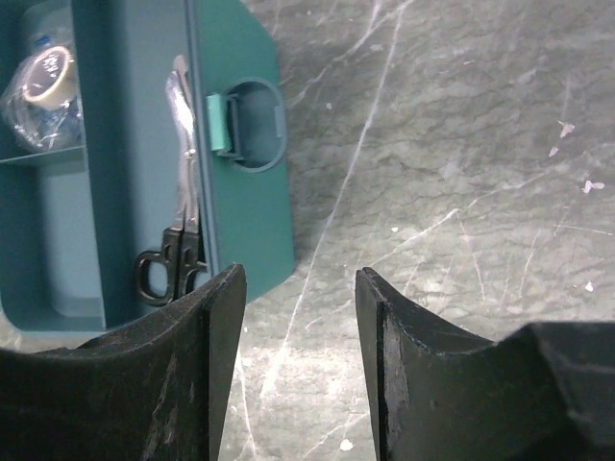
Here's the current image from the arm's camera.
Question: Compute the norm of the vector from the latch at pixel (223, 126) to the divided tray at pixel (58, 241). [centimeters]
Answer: 15.2 centimeters.

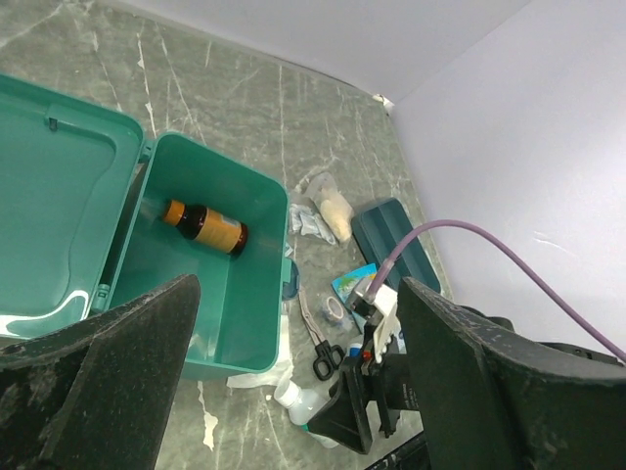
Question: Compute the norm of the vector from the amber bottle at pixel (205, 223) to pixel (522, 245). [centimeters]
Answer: 65.2 centimeters.

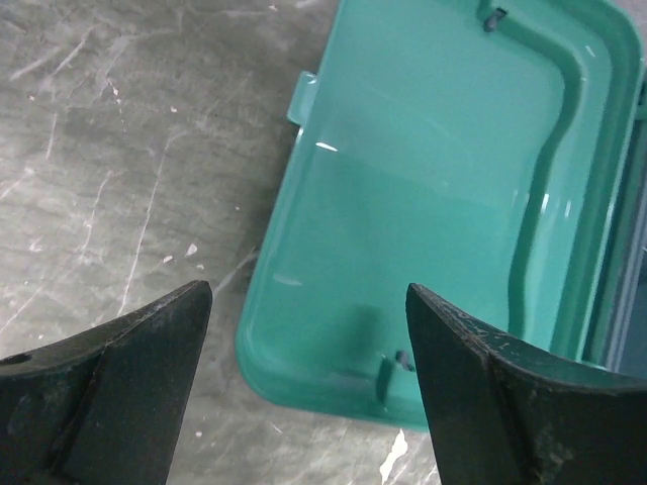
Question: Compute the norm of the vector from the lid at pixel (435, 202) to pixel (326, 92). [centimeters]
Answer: 7.1 centimeters.

